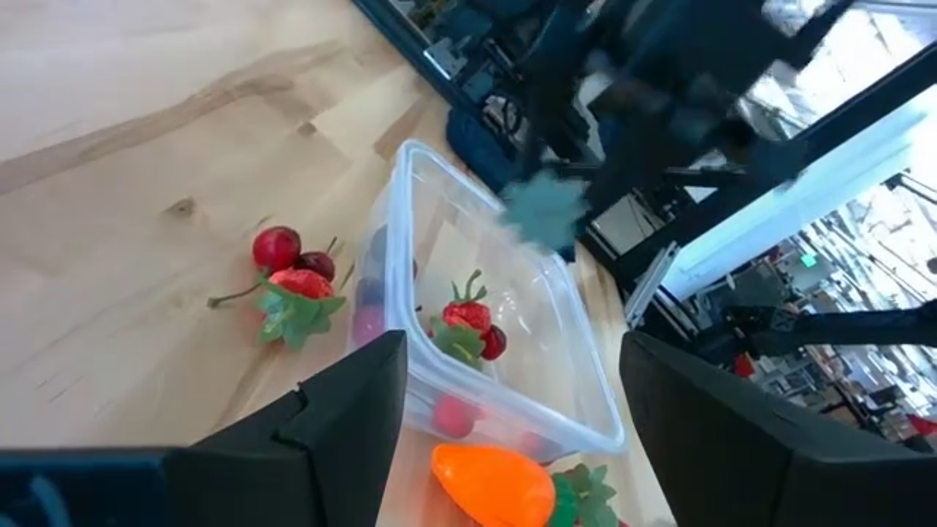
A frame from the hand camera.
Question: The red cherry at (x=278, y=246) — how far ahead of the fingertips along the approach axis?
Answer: About 10 centimeters.

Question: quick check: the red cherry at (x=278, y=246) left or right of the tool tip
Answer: Left!

